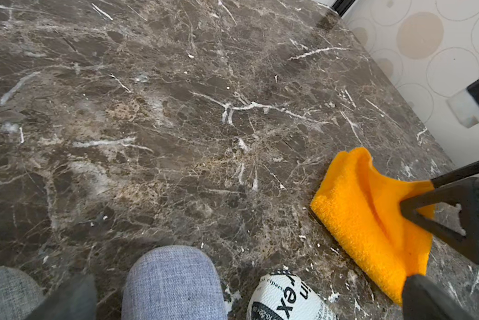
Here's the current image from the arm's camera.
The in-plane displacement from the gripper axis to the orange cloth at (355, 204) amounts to 11.4 centimetres to the right and 13.5 centimetres down.
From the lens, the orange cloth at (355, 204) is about 32.3 centimetres away.
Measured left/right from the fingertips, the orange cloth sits 11.4 centimetres to the right.
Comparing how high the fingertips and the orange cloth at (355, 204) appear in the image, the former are lower.
